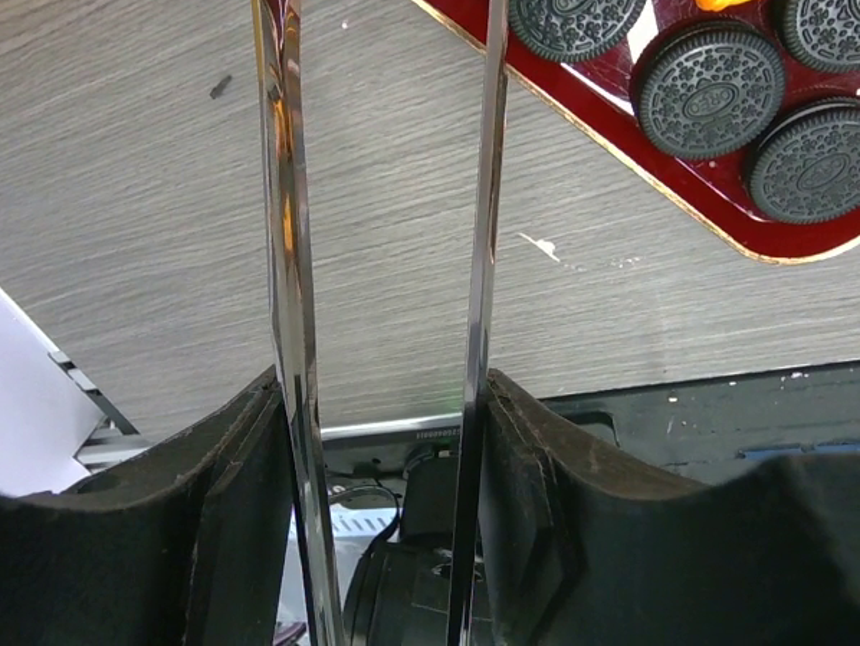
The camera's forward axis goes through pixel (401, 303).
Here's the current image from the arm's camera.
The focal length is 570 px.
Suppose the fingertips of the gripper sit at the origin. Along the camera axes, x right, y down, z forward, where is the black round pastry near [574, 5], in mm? (59, -115, 31)
